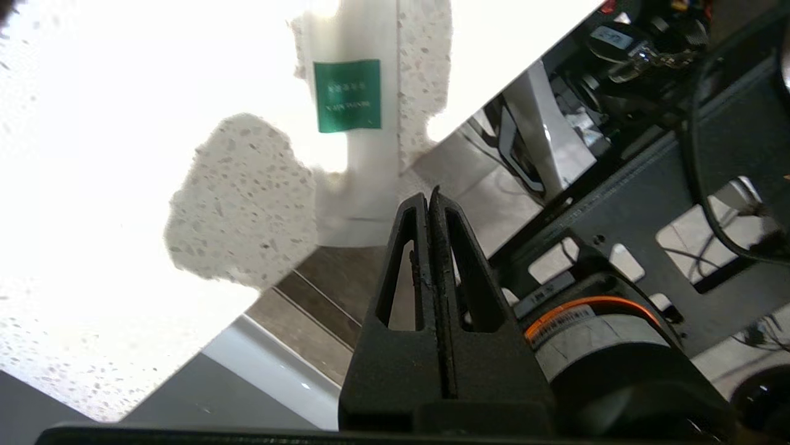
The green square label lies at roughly 16 cm from the camera.
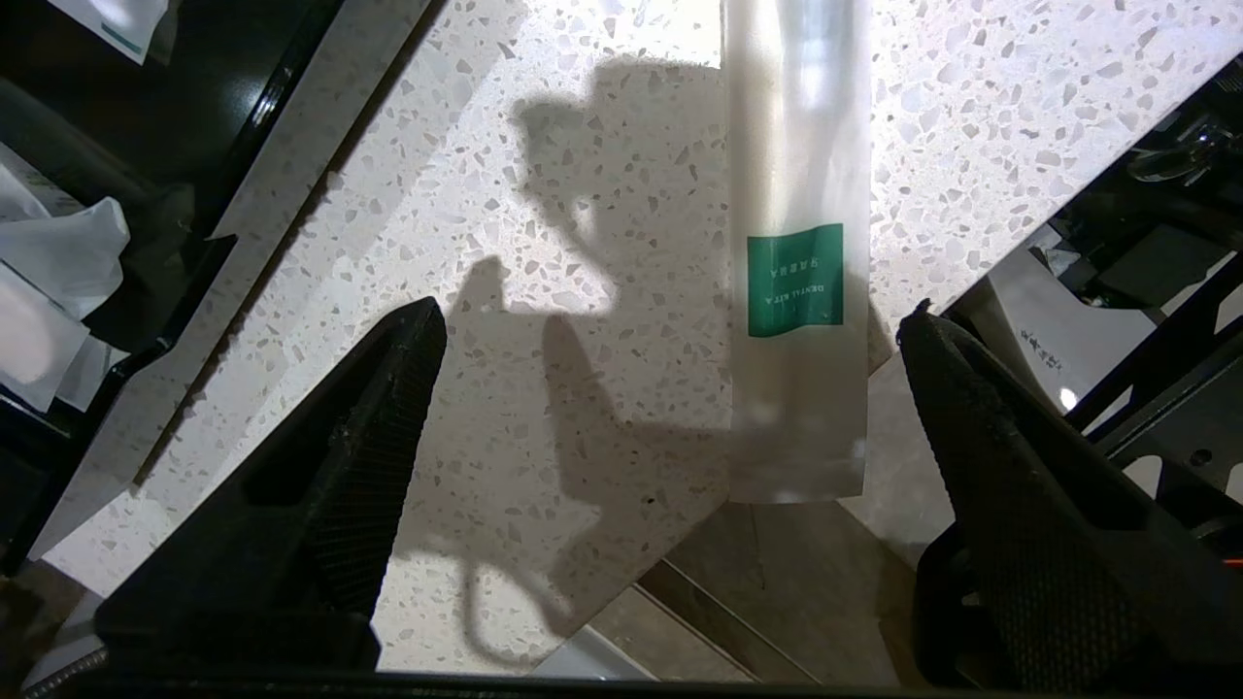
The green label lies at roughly 17 cm from the camera.
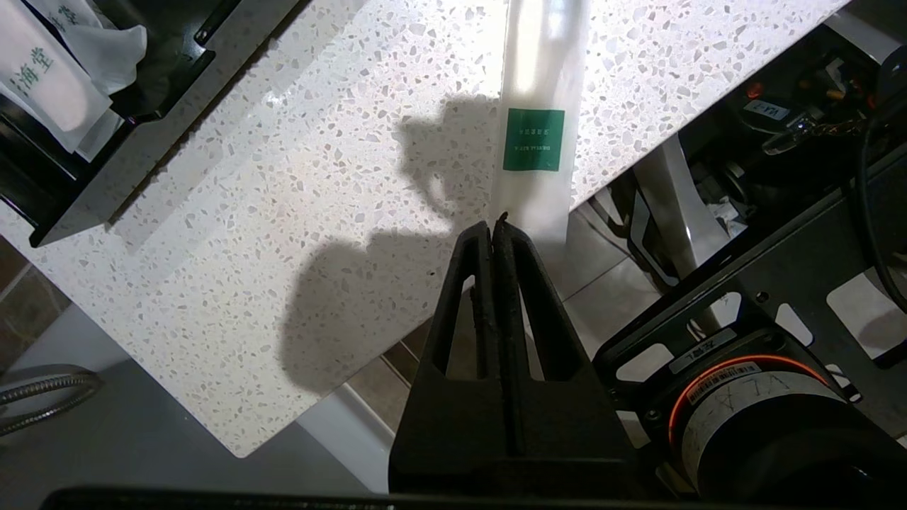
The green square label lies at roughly 21 cm from the camera.
